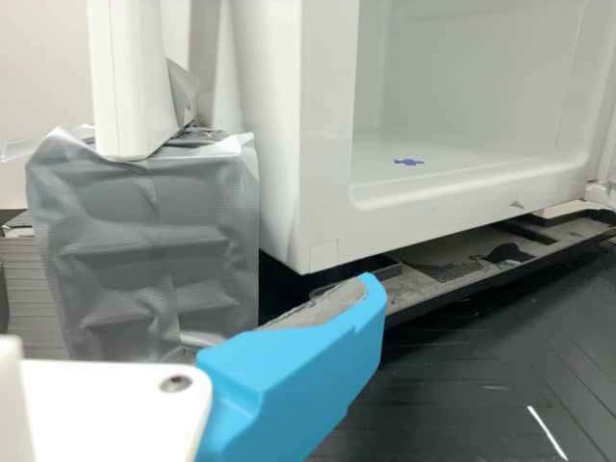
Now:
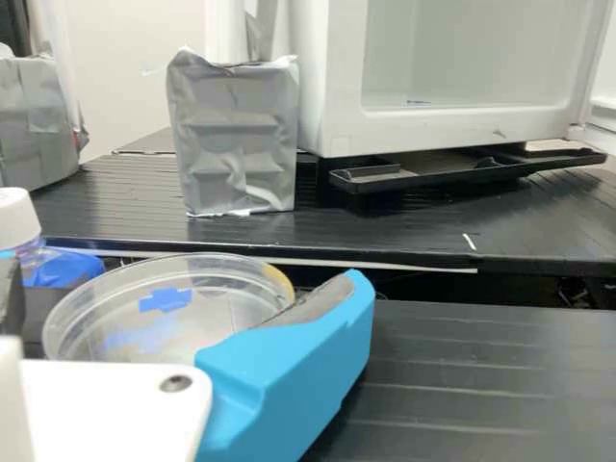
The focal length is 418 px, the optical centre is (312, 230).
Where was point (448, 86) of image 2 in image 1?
[428, 129]
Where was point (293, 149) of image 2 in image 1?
[253, 271]
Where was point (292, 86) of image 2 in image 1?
[247, 181]
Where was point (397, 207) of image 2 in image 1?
[410, 336]
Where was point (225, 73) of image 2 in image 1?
[133, 170]
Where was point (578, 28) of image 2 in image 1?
[598, 69]
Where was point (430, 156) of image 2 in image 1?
[434, 238]
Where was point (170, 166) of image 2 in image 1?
hidden
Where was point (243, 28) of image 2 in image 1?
[165, 89]
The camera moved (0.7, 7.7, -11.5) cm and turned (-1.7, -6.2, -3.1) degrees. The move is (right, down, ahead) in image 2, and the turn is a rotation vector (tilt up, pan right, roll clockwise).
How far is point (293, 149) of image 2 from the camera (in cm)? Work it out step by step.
Match in image 1: (253, 271)
Lens distortion: small
Without the rotation = (253, 271) rotated by (1.7, 6.2, 3.1) degrees = (297, 256)
Disparity in y = 256 − 149 = 107 px
Pixels from centre = 256 − 230 = 26 px
Depth = (focal length × move down − pixels from centre × move ahead) ÷ disparity = (418 × 7.7 − 26 × (-11.5)) ÷ 107 = (3218.6 − (-299)) ÷ 107 = 3517.6 ÷ 107 = 32.9 cm
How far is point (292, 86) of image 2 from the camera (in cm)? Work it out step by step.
Match in image 1: (247, 181)
Lens distortion: small
Without the rotation = (247, 181) rotated by (1.7, 6.2, 3.1) degrees = (296, 167)
Disparity in y = 167 − 86 = 81 px
Pixels from centre = 167 − 230 = -63 px
Depth = (focal length × move down − pixels from centre × move ahead) ÷ disparity = (418 × 7.7 − (-63) × (-11.5)) ÷ 81 = (3218.6 − 724.5) ÷ 81 = 2494.1 ÷ 81 = 30.8 cm
